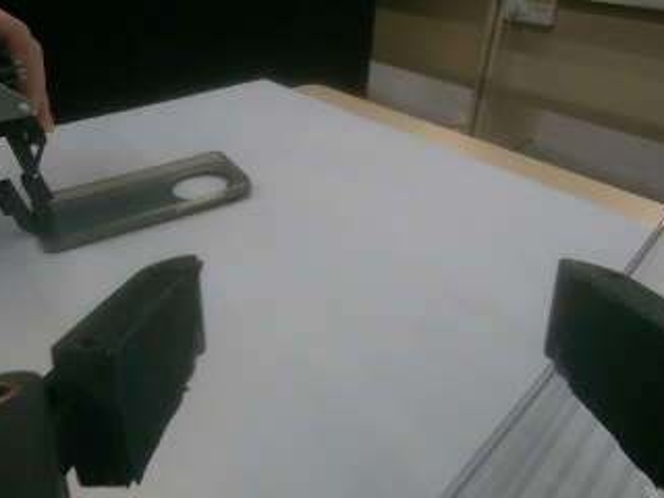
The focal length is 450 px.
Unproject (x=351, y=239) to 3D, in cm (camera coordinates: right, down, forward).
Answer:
(1.5, -0.7, 34.2)

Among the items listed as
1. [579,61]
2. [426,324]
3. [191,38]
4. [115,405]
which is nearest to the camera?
[115,405]

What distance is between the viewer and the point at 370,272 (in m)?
0.31

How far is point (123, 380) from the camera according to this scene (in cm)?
6.4

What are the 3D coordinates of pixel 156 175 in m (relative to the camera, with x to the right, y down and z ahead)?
(-0.161, -0.068, 0.414)

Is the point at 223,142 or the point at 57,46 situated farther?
the point at 57,46

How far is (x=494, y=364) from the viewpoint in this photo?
0.811ft

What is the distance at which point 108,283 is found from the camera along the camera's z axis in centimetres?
29.5

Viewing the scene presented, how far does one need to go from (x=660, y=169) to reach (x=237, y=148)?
2171mm

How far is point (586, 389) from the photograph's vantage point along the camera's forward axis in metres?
0.09

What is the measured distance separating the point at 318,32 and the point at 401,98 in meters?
1.24

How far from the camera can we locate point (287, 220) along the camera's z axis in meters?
0.36

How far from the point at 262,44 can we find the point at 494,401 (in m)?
1.30

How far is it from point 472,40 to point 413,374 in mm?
1736

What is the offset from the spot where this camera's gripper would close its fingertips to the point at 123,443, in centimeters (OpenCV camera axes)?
(-3.9, 2.1, -4.8)

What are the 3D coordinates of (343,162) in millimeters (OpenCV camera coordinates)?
(11, -85, 447)

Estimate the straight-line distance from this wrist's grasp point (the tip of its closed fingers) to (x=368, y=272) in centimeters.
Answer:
19.9

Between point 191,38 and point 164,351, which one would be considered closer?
point 164,351

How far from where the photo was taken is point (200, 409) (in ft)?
0.73

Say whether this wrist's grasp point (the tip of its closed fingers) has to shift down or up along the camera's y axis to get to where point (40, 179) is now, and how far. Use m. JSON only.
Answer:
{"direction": "up", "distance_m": 0.059}

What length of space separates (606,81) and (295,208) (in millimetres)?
1482

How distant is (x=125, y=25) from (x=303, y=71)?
0.63 m

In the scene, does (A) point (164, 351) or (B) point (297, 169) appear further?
(B) point (297, 169)

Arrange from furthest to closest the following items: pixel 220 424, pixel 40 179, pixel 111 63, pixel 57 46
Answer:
pixel 111 63 > pixel 57 46 > pixel 40 179 > pixel 220 424

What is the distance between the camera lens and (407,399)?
0.749ft

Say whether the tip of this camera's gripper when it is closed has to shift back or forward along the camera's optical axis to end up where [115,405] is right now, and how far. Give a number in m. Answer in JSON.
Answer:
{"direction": "back", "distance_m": 0.050}

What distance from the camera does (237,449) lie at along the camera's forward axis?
0.21 metres
